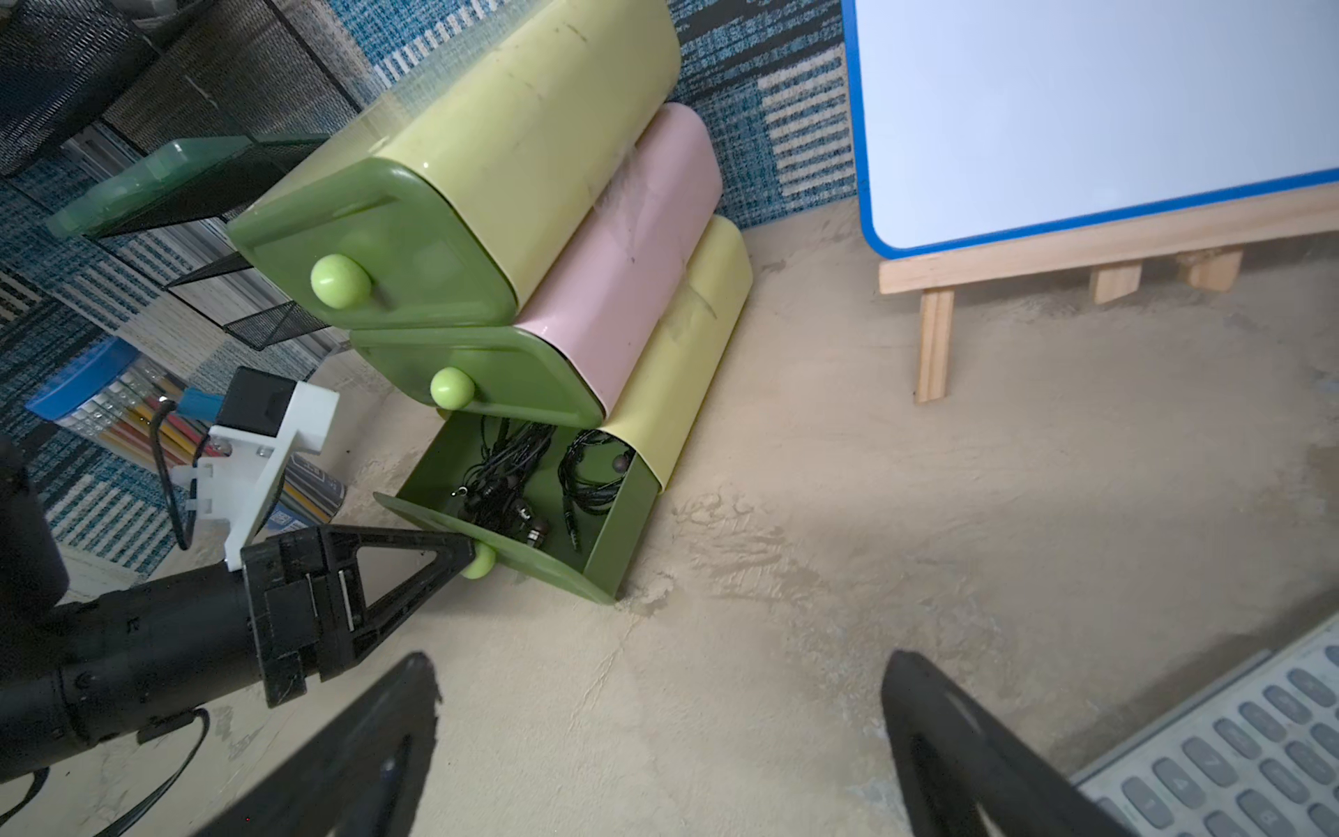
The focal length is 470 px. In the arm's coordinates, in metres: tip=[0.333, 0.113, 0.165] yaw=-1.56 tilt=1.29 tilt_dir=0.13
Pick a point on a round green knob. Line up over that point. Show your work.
Round green knob: at (480, 565)
Spot straight below the gripper: (810, 814)
Gap right in the picture ≈ -0.176 m
Gap up in the picture ≈ 0.121 m
Picture right, in the arm's axes = (cos(yaw), sin(yaw)) = (cos(-1.56), sin(-1.56)) = (0.011, -1.000)
Picture up, in the arm's axes = (-sin(yaw), cos(yaw)) = (1.000, 0.011)
Move = gap right · picture right + gap up · picture up = -0.176 · (0.011, -1.000) + 0.121 · (1.000, 0.011) = (0.119, 0.177) m
Goal = tip + move = (0.333, 0.113) + (0.119, 0.177) = (0.452, 0.290) m
Distance to move = √(0.119² + 0.177²) = 0.213 m
Lined up before the move (within 0.02 m)? 0.213 ≥ 0.02, so no
